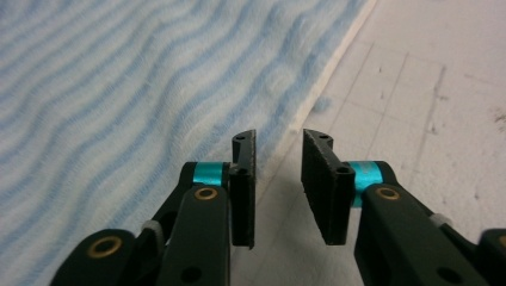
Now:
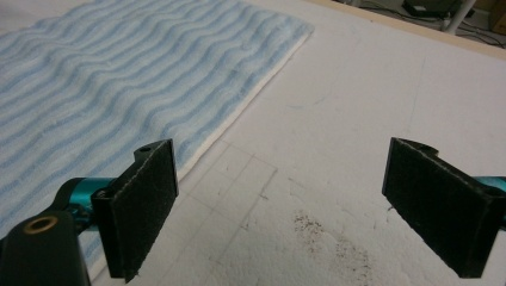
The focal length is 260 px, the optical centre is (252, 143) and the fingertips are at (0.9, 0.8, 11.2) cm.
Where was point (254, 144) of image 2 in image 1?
[404, 42]
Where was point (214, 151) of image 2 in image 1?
[355, 53]
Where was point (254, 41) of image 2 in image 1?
out of view
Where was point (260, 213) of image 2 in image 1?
[446, 115]
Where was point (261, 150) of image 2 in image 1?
[416, 48]
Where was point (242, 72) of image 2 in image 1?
out of view
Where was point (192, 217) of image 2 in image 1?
[361, 124]
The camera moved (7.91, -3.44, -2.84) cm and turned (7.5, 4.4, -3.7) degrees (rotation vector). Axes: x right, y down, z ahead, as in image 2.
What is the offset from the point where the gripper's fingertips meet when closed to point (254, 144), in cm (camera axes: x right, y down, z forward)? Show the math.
Same point in image 1: (404, 42)
Lens distortion: small
Without the rotation = (404, 42) rotated by (-7.5, -4.4, 3.7) degrees = (378, 91)
Disparity in x = 378 - 254 = 124 px
Pixels from centre = 378 - 252 = 126 px
Depth = (focal length * move right - pixels from centre * move ahead) / disparity = (260 * 7.91 - 126 * (-2.84)) / 124 = (2056.6 - (-357.84)) / 124 = 2414.44 / 124 = 19.5 cm
Right of the camera = (x - centre x) * depth / focal length = (254 - 252) * 19.5 / 260 = 0.1 cm
Down from the camera = (y - centre y) * depth / focal length = (144 - 143) * 19.5 / 260 = 0.1 cm
From the fingertips = (right, down, depth) - fingertips = (0.1, 0.1, 19.5) - (0.9, 0.8, 11.2) = (-0.8, -0.7, 8.3) cm
Between the fingers? no
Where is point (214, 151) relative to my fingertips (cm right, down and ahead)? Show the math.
Same point in image 1: (355, 53)
Lens distortion: small
Without the rotation = (355, 53) rotated by (-7.5, -4.4, 3.7) degrees = (334, 97)
Disparity in x = 334 - 214 = 120 px
Pixels from centre = 334 - 252 = 82 px
Depth = (focal length * move right - pixels from centre * move ahead) / disparity = (260 * 7.91 - 82 * (-2.84)) / 120 = (2056.6 - (-232.88)) / 120 = 2289.48 / 120 = 19.1 cm
Right of the camera = (x - centre x) * depth / focal length = (214 - 252) * 19.1 / 260 = -2.8 cm
Down from the camera = (y - centre y) * depth / focal length = (151 - 143) * 19.1 / 260 = 0.6 cm
From the fingertips = (right, down, depth) - fingertips = (-2.8, 0.6, 19.1) - (0.9, 0.8, 11.2) = (-3.7, -0.2, 7.9) cm
Between the fingers? no
